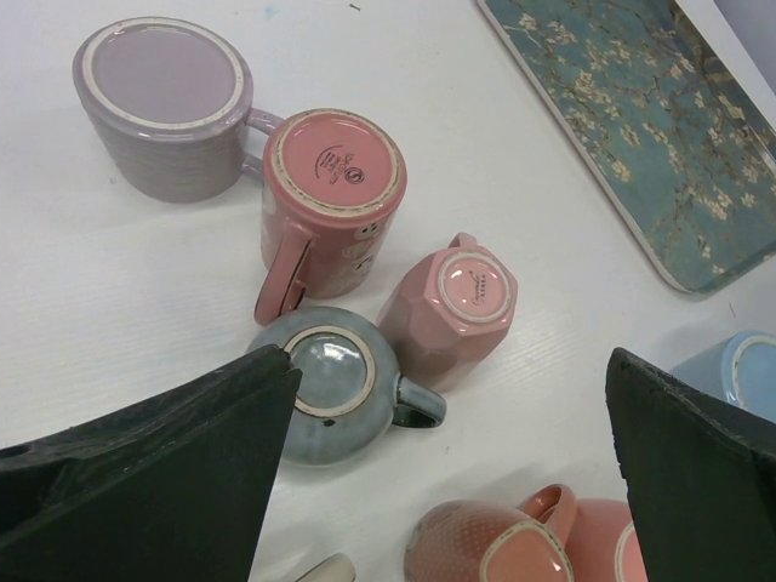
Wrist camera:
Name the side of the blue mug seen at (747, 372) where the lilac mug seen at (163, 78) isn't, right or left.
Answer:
Right.
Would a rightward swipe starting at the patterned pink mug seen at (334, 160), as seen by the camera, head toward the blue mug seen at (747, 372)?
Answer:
Yes.
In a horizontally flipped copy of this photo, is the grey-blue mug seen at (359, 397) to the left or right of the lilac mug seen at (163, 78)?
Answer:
Left.
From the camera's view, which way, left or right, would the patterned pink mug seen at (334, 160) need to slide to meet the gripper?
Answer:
Right.
